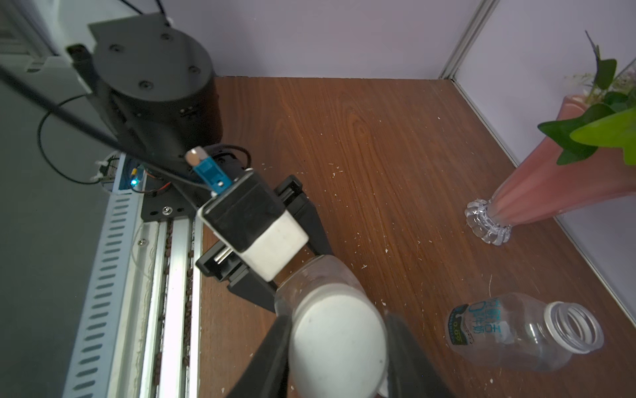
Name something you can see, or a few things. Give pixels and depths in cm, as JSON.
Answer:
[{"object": "white cap", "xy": [339, 351], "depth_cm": 8.5}]

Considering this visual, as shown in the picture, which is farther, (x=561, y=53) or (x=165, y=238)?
(x=561, y=53)

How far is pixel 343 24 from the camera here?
0.53m

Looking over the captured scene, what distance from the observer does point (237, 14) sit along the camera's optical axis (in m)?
0.46

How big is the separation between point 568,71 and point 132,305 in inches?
33.38

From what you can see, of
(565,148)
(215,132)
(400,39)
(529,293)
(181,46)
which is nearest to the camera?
(181,46)

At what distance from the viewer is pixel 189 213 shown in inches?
13.64

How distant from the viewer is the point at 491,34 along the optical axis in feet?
1.95

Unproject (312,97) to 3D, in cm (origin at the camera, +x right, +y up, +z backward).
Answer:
(-4.1, 24.7, -56.8)

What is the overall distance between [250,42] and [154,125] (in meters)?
0.48

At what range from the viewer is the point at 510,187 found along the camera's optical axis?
1.144 ft

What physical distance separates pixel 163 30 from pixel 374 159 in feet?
1.37

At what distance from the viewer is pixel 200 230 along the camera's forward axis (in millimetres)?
345

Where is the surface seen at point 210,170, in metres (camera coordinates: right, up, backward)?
(-0.061, 0.015, -0.114)

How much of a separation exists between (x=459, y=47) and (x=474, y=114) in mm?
192

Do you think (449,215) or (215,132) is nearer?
(215,132)

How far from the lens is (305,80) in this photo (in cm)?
59.6

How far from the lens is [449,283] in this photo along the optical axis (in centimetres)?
38.7
